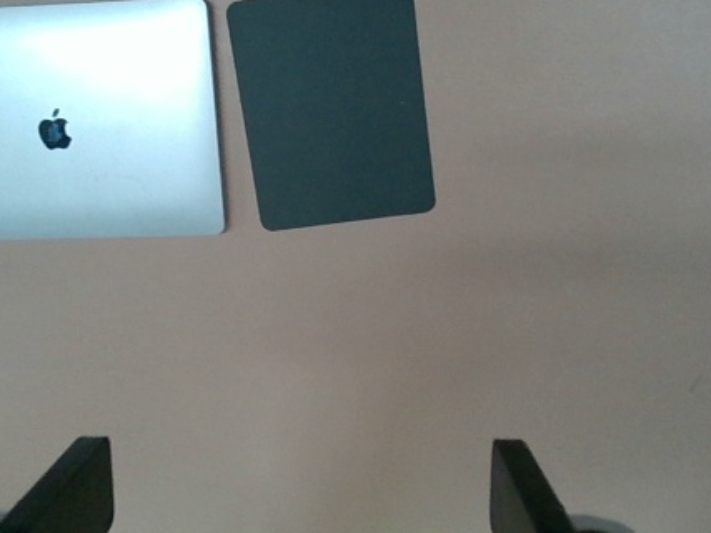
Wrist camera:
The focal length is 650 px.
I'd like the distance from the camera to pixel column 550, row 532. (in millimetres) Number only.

118

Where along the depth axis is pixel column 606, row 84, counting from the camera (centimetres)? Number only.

56.4

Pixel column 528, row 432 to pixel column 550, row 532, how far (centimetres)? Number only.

57.3

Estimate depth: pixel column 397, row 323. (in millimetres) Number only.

632

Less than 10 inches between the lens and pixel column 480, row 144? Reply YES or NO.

NO.

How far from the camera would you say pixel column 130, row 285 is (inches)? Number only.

24.7

